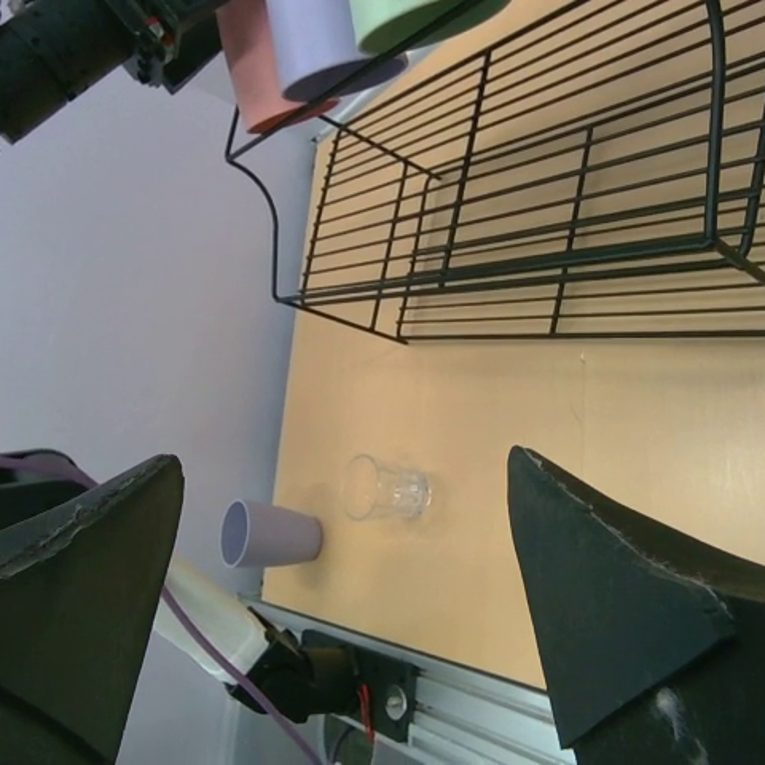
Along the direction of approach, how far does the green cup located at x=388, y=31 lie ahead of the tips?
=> About 28.2 cm, forward only.
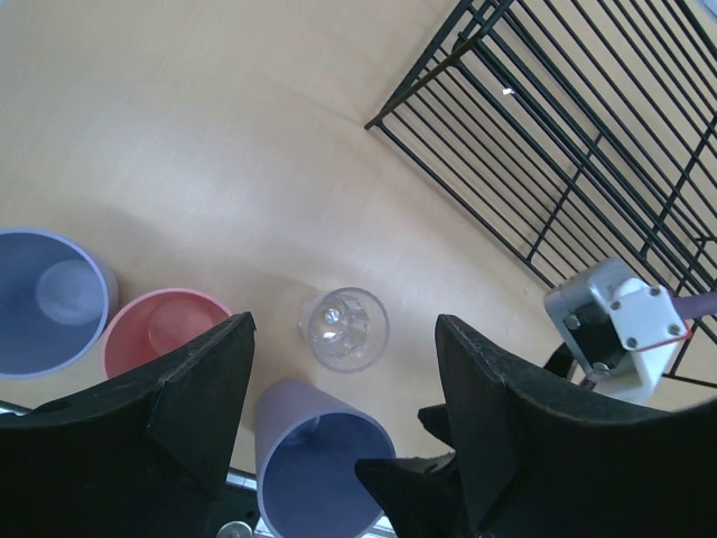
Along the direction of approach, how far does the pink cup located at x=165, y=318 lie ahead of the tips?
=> About 10.8 cm, forward only.
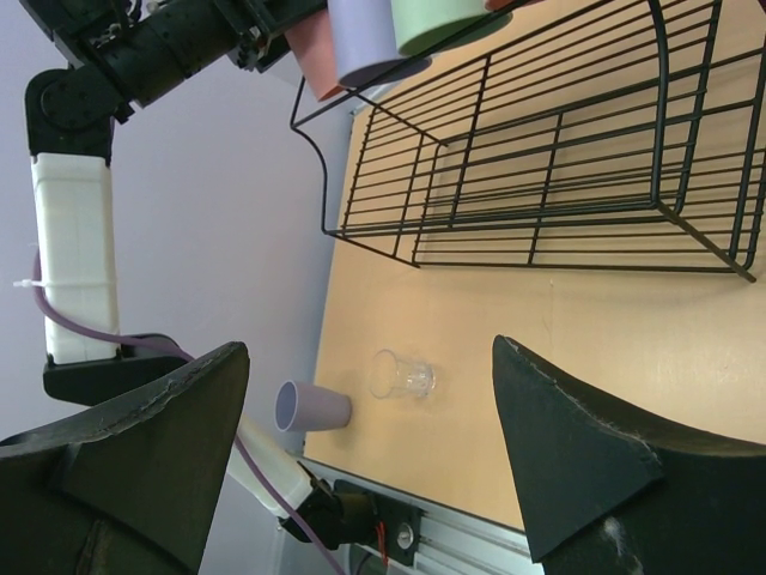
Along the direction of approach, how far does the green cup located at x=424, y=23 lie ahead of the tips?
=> About 27.1 cm, forward only.
